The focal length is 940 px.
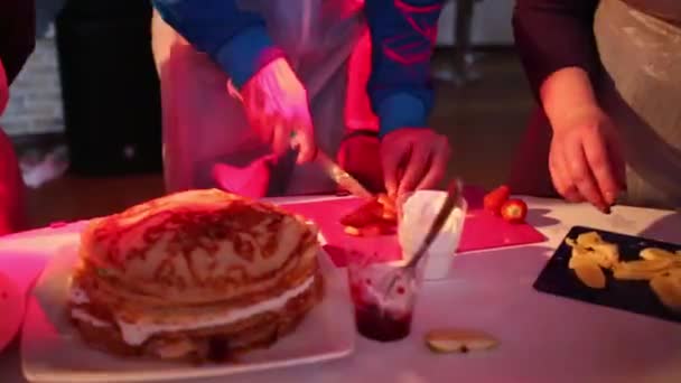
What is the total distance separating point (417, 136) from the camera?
1334 millimetres

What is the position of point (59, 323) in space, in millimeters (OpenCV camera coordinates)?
(-275, 129, 923)

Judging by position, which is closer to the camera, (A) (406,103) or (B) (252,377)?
(B) (252,377)

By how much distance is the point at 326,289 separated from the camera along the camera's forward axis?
3.23ft

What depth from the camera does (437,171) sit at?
129 cm

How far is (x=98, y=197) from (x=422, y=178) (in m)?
1.96

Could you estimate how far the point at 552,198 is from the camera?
1.36 m

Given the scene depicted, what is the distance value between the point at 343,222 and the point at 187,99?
40 centimetres

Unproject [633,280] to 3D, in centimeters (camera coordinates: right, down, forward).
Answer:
(33, 10, 108)

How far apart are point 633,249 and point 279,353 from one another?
0.50m

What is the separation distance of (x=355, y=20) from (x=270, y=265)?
70cm

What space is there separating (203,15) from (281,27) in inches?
8.5

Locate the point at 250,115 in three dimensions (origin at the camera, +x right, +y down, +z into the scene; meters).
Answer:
(-0.13, -0.11, 1.32)

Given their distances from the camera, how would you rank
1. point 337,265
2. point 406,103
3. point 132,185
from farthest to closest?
point 132,185, point 406,103, point 337,265

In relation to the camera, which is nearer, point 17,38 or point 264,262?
point 264,262

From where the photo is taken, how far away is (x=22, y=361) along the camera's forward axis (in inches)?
33.7

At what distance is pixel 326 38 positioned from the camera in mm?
1517

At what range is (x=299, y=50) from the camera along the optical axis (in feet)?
4.93

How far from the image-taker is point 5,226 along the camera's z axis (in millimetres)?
1307

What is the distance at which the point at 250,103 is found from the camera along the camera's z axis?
1.28 meters

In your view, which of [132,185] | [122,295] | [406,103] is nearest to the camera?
[122,295]

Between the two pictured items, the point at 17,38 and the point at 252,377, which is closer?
the point at 252,377

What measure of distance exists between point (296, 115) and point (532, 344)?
47 centimetres
